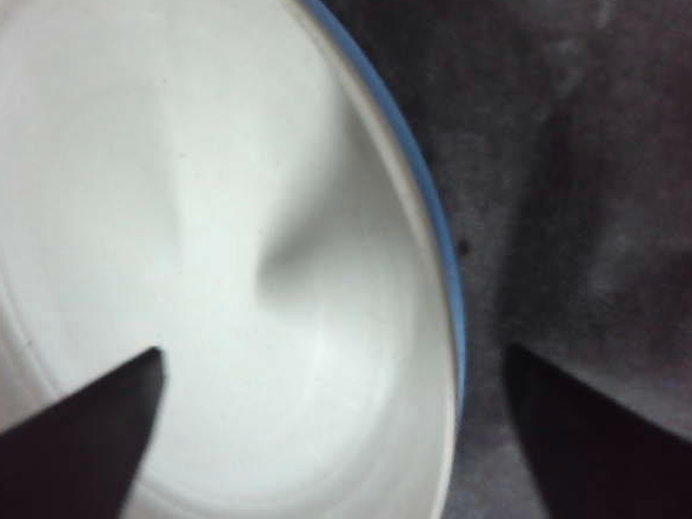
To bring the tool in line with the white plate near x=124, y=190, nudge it left.
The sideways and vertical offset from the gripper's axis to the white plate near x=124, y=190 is 66 millimetres left and 25 millimetres up.
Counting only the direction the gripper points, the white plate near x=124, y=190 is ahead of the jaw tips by 55 millimetres.
